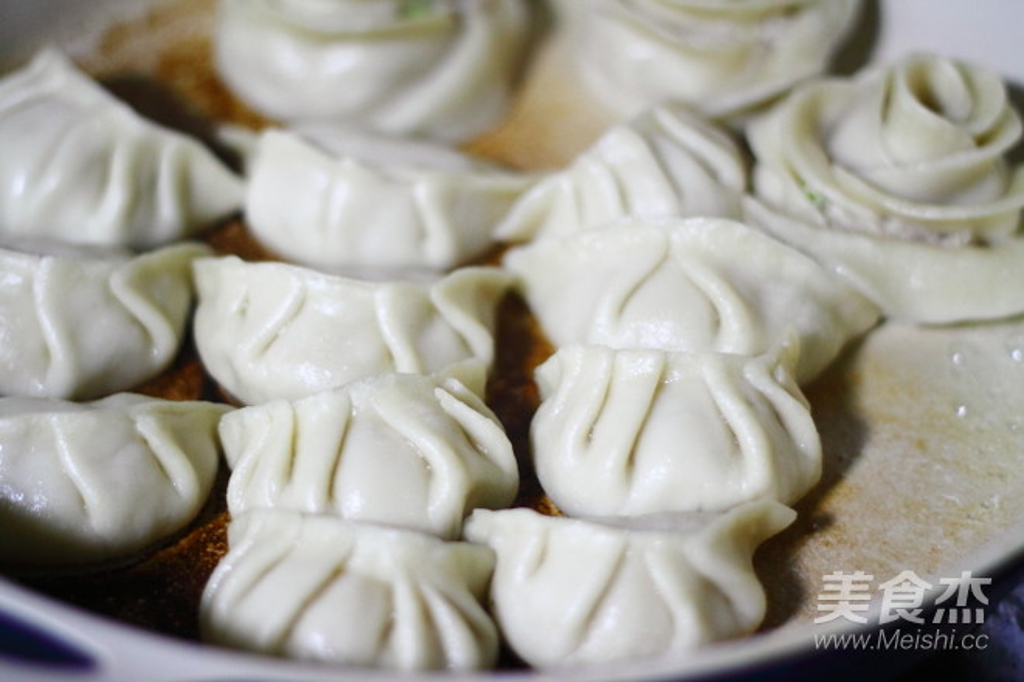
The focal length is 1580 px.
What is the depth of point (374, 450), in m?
0.310
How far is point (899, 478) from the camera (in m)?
0.334
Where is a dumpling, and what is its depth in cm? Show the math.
Location: (688, 290)
Endpoints: (505, 262), (877, 312)
Span in the image = sqrt((877 - 505)^2 + (312 - 262)^2) = 375 px
Actual span ≈ 8.2 cm
Distance from the camera = focal length * actual span / span in the image = 1580 * 8.2 / 375 = 34.5 cm
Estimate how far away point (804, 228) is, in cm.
35.6
